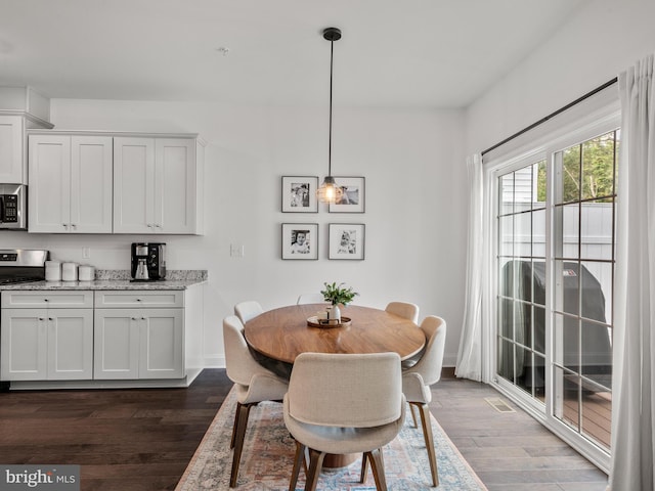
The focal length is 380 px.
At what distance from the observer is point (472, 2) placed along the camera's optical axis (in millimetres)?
2354

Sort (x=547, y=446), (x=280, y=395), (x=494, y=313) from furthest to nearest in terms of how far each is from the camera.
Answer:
1. (x=494, y=313)
2. (x=547, y=446)
3. (x=280, y=395)

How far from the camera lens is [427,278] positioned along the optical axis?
417 centimetres

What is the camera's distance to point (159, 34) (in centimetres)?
273

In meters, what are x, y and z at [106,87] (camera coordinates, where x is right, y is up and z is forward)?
(-2.10, 1.51, 3.65)

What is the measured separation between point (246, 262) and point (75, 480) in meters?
2.33

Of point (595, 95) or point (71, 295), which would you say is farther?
point (71, 295)

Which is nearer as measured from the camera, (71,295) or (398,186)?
(71,295)

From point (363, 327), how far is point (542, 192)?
180cm

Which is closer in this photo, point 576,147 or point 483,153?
point 576,147

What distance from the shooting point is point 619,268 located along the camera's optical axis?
1921 mm

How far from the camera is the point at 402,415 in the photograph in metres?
1.68

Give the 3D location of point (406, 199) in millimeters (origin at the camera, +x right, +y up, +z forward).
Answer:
(864, 496, 4164)

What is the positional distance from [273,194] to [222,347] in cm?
171

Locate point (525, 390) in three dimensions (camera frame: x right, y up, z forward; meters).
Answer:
(1.64, -1.20, 3.17)

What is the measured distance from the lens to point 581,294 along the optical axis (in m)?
2.50

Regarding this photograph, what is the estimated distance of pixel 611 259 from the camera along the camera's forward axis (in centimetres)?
226

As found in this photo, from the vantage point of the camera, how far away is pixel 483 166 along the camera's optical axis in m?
3.70

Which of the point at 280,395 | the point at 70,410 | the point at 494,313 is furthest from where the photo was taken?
the point at 494,313

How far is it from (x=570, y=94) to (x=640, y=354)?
162 centimetres

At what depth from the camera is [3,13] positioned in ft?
8.22

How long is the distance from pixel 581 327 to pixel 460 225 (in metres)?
1.86

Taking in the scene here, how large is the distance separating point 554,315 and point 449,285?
1466 millimetres
